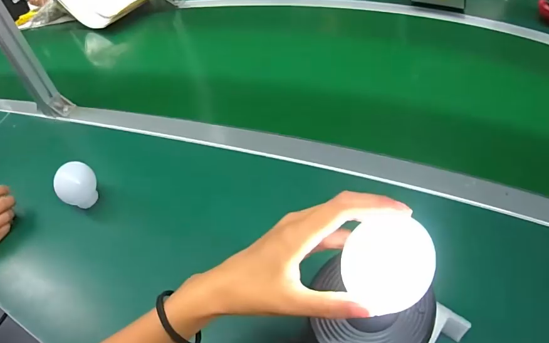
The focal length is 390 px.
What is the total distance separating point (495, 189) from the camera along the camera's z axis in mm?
424

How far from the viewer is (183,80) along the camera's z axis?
3.853ft

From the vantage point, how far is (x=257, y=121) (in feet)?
4.27

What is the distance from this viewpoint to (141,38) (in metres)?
1.08

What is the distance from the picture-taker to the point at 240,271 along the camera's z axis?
0.24m

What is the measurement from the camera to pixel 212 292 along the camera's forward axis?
0.803 ft
